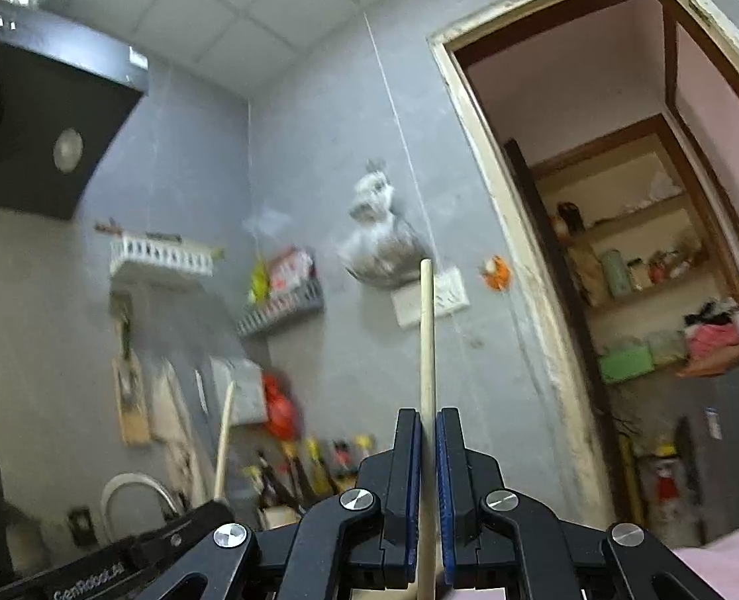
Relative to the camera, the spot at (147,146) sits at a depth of 1.04 m.
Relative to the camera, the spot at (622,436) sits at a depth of 1.47 m.
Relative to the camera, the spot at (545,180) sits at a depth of 2.02 m.
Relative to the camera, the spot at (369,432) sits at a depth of 0.95 m.
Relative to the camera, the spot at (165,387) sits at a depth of 0.85 m.
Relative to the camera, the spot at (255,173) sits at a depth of 1.36 m.
